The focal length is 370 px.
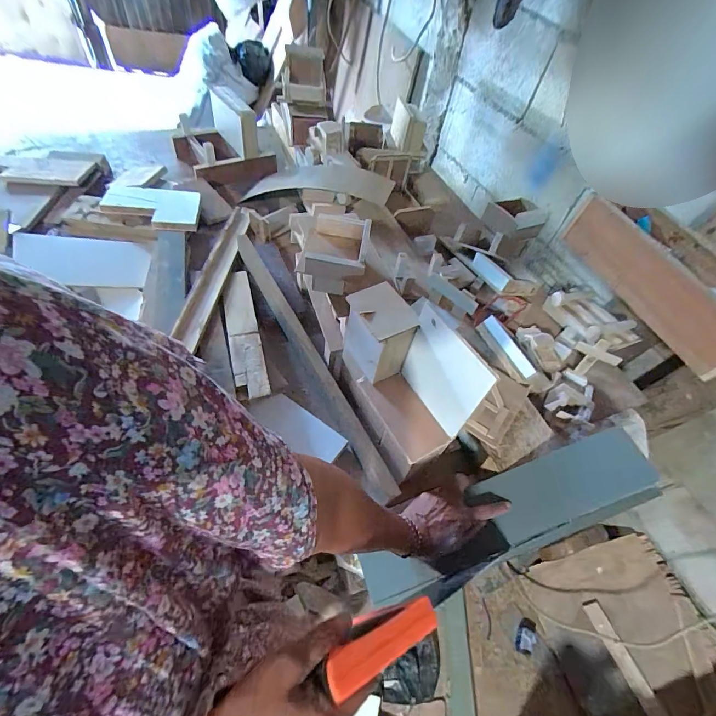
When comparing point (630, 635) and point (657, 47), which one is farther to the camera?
point (630, 635)

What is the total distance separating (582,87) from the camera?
77.4cm

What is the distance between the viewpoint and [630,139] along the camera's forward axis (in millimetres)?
838

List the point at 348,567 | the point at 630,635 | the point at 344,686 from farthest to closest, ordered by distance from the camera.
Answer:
the point at 630,635 > the point at 348,567 > the point at 344,686

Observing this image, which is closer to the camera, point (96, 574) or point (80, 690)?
point (96, 574)

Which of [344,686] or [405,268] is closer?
[344,686]

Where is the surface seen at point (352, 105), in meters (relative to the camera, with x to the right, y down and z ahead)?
(-0.029, -1.284, 1.876)

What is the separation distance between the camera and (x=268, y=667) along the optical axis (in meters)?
0.243

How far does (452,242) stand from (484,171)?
491 mm

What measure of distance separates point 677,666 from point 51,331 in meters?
1.467

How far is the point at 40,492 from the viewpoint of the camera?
13.7 cm

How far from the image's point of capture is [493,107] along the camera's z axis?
110.7 cm

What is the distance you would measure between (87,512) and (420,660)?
1.212 meters

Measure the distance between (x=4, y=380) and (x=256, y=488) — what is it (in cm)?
13.8

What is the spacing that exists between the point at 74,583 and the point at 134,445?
72 mm

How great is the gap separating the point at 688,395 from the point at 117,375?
100.8 cm

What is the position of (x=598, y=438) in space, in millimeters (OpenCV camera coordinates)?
(327, 110, 501)

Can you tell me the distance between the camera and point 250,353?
23.71 inches

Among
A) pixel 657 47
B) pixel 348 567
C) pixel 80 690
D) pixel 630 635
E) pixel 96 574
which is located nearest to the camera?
pixel 96 574

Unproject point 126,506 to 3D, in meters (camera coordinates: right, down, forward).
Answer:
(-0.102, 0.066, 0.163)

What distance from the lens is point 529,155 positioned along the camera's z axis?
41.68 inches

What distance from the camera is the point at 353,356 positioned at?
1.782 ft

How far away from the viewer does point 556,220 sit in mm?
1022
